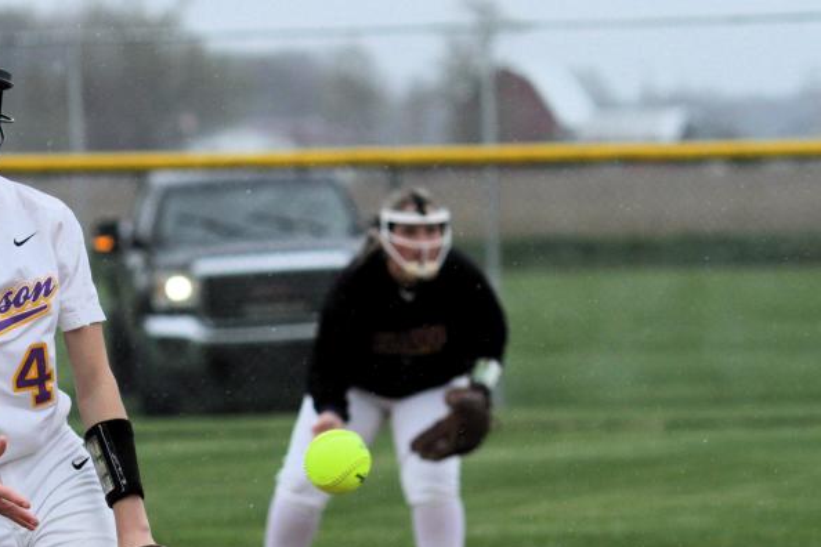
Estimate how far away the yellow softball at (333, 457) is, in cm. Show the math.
Opposite edges: (303, 461), (372, 461)
Actual size ≈ 23.7 cm
Apparent size = 372 - 303 = 69 px
Focal length ≈ 4550 px
Depth = focal length × actual size / apparent size = 4550 × 23.7 / 69 = 1562.8 cm
